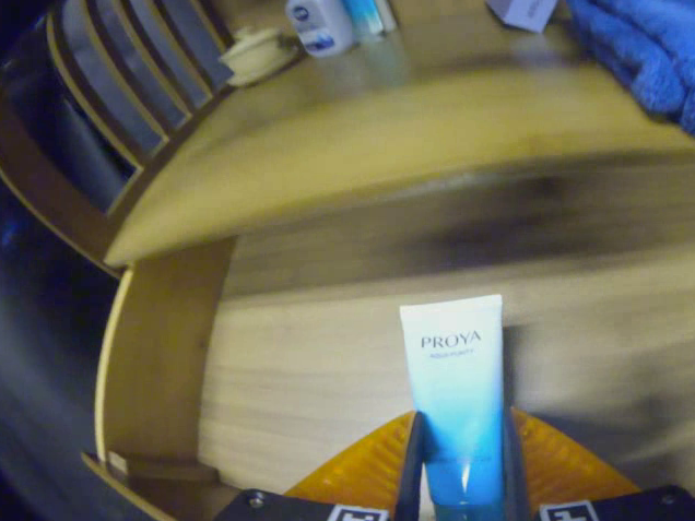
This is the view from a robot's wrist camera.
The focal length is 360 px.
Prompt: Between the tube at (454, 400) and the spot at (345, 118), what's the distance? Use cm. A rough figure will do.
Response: 18

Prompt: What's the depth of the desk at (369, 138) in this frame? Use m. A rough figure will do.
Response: 0.17

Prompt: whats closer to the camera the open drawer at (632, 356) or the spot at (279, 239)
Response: open drawer at (632, 356)

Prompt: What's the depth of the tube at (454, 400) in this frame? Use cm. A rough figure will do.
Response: 13

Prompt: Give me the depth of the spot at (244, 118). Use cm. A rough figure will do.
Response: 28

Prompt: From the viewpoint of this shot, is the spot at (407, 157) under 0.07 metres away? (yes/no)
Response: No.

